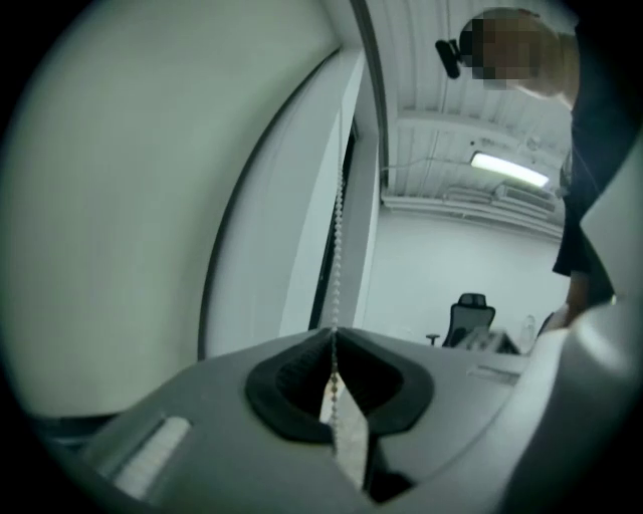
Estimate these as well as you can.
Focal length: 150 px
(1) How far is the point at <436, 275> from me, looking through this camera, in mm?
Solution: Approx. 2006 mm
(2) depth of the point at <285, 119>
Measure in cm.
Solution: Approx. 29.5 cm
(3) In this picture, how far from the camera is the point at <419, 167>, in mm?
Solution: Approx. 1700 mm
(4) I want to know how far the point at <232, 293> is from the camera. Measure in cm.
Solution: Approx. 20.8 cm
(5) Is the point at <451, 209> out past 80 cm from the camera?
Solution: Yep
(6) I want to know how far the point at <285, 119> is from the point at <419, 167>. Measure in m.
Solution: Approx. 2.148 m
